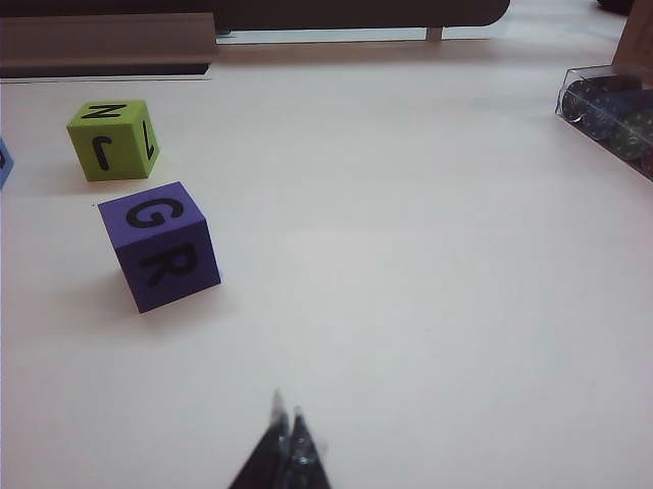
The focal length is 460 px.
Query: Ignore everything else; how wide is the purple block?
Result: 5.0 cm
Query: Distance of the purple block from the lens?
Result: 25.5 cm, roughly.
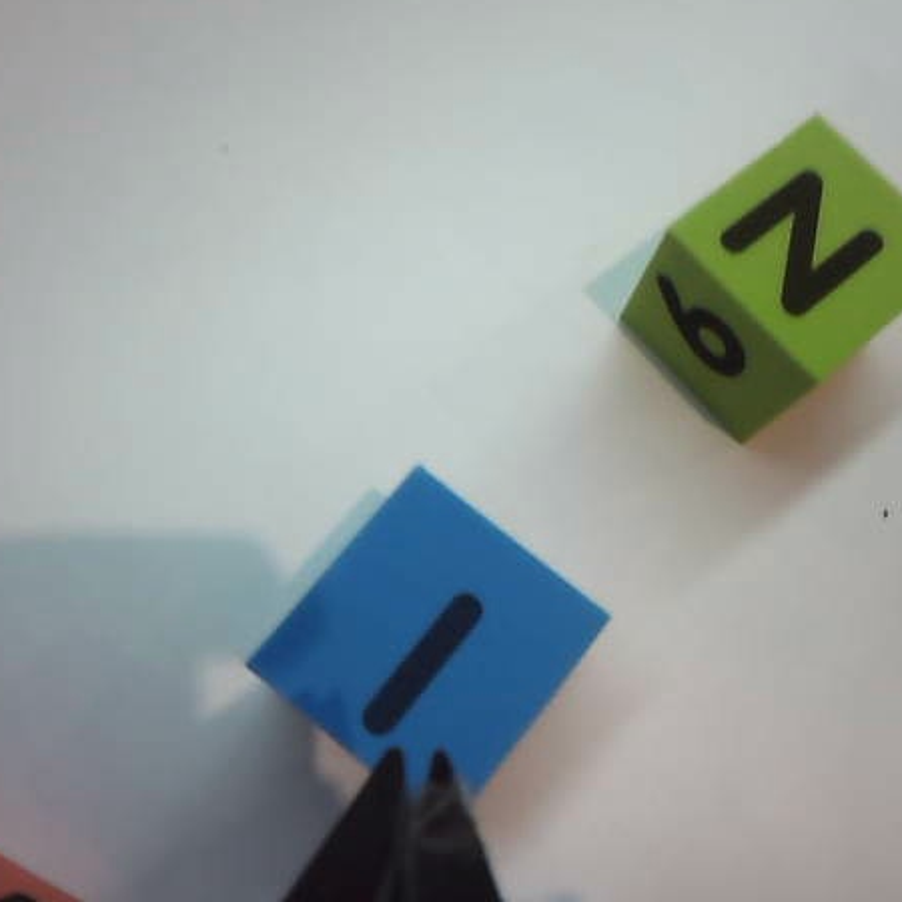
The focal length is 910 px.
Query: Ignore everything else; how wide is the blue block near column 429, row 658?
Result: 4.7 cm
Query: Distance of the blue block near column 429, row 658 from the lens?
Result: 17.2 cm, roughly.
